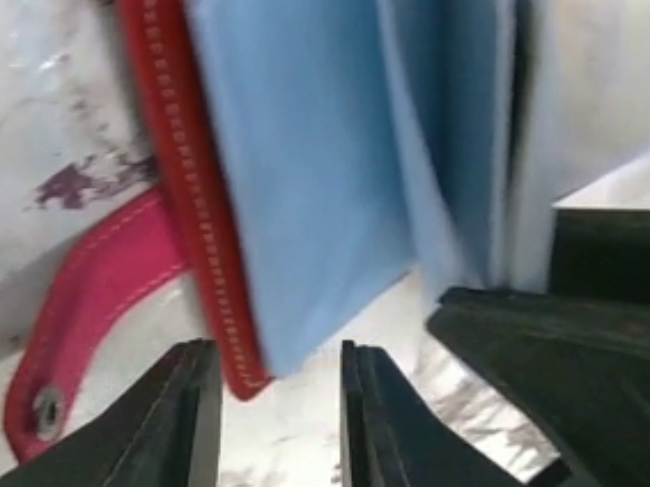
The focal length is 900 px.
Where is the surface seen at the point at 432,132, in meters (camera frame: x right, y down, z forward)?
(0.022, -0.022, 0.181)

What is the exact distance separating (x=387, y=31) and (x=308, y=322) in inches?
2.60

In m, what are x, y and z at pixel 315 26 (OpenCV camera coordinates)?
(-0.002, -0.039, 0.163)

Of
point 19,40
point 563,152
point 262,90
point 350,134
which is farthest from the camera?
point 563,152

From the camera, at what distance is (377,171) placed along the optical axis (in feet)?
0.631

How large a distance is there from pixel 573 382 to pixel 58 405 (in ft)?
0.304

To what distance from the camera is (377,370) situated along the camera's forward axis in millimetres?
126

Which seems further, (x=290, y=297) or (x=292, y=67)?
(x=290, y=297)

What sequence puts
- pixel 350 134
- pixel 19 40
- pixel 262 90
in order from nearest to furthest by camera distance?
pixel 19 40 → pixel 262 90 → pixel 350 134

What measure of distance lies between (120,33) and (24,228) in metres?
0.037

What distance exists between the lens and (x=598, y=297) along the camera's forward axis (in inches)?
7.53

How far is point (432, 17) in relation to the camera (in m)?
0.175

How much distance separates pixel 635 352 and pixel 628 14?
103 mm

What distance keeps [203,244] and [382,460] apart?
0.088m

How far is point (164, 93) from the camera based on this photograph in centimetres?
15.0

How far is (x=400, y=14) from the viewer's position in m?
0.172

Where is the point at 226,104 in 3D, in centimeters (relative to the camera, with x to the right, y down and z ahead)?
(-1.7, -2.4, 15.5)

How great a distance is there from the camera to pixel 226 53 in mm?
150

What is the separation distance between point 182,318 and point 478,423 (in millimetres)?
153

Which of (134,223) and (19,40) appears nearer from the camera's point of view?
(19,40)

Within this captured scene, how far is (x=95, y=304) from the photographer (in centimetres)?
16.5

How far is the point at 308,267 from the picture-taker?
19.1cm
